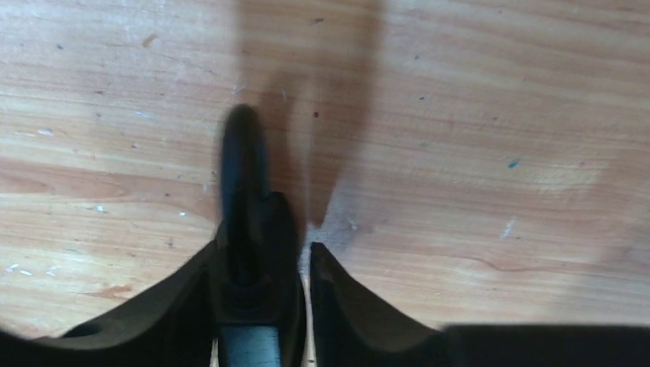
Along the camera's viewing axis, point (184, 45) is 4 inches out.
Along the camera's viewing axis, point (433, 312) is 7 inches out.
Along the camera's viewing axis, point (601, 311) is 7 inches out.
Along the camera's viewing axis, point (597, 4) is 4 inches out.
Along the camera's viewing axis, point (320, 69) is 4 inches out.
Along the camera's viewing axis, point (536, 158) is 5 inches out.
